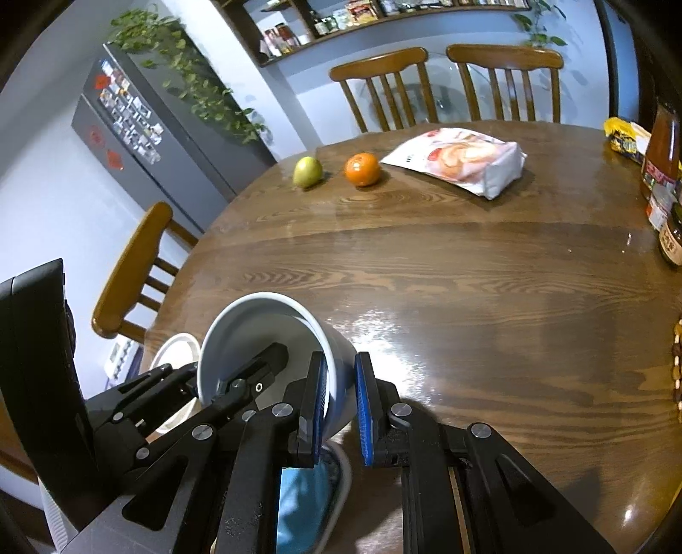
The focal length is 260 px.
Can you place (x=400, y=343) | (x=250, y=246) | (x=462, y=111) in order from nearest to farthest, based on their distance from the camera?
(x=400, y=343) < (x=250, y=246) < (x=462, y=111)

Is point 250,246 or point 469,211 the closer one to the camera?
point 469,211

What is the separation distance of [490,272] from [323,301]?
197 mm

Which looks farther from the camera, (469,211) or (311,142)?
(311,142)

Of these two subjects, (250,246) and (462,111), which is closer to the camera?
(250,246)

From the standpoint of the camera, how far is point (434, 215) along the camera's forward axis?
322mm

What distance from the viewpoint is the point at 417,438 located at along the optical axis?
0.064 m

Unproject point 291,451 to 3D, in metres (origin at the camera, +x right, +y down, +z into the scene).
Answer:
(-0.014, 0.046, 0.065)

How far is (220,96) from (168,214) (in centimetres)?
84.3

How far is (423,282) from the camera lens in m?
0.276

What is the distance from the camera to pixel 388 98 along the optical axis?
898 millimetres

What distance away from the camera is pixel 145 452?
0.201 ft

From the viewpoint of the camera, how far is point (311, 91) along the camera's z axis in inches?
43.80

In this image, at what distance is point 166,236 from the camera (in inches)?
60.62

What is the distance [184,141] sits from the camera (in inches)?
35.79

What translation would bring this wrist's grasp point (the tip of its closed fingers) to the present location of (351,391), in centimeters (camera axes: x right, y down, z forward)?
(0.5, 0.8, -1.7)

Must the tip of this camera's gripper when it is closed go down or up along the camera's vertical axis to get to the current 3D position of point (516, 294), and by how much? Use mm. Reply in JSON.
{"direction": "up", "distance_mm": 34}

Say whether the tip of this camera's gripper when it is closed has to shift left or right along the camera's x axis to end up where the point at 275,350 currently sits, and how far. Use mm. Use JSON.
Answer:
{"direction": "left", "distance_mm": 39}

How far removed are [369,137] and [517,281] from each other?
0.467 metres

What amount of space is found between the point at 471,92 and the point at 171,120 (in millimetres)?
1231

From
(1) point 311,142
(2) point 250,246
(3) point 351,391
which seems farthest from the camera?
(1) point 311,142

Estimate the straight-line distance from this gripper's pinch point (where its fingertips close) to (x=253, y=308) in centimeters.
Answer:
5.3

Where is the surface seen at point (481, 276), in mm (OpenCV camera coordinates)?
(151, -16, 249)

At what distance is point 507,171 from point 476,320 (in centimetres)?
20.5

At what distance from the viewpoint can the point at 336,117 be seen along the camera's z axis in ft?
4.030

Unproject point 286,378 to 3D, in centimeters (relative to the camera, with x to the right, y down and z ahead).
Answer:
(-3.3, 5.6, 16.1)

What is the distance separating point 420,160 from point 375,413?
1.268 ft
